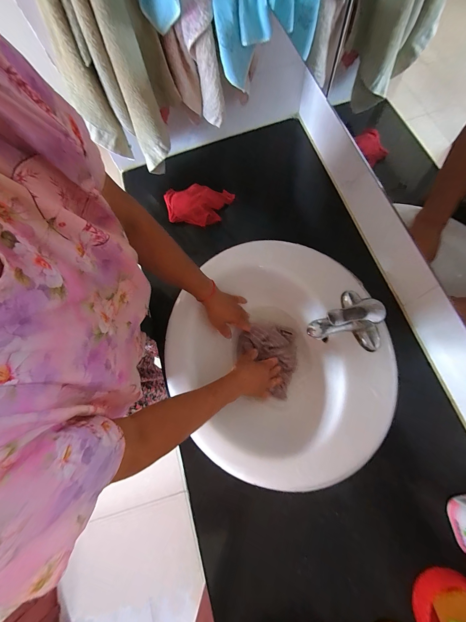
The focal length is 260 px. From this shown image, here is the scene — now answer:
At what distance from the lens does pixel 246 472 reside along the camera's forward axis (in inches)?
18.50

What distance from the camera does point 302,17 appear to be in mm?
473

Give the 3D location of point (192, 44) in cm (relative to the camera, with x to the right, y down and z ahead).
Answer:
(-7.2, -47.4, 46.3)

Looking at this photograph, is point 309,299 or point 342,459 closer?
point 342,459

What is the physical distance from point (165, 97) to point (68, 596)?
6.069 feet

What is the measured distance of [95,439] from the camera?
26.4cm

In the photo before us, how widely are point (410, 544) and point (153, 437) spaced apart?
45.5cm

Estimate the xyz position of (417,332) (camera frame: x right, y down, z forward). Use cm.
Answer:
(36.8, 4.3, 52.1)

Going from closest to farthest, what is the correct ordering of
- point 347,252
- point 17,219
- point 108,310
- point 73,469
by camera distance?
point 17,219 → point 73,469 → point 108,310 → point 347,252

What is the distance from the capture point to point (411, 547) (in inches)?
16.72

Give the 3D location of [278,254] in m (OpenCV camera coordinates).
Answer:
(0.106, -0.130, 0.604)

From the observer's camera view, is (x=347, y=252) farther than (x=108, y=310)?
Yes

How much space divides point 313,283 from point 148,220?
1.180 feet

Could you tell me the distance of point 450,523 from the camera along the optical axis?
0.416m

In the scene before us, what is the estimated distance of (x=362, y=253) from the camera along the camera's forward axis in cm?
86.7

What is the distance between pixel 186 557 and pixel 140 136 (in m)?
1.627

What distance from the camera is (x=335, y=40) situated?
523 millimetres

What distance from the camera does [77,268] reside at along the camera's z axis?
0.258 m

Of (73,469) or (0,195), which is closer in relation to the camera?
(0,195)

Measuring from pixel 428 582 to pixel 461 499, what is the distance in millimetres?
134

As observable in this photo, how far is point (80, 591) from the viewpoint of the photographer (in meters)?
1.122

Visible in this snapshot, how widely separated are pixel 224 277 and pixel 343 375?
0.338 meters

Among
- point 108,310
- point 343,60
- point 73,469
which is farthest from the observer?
point 343,60
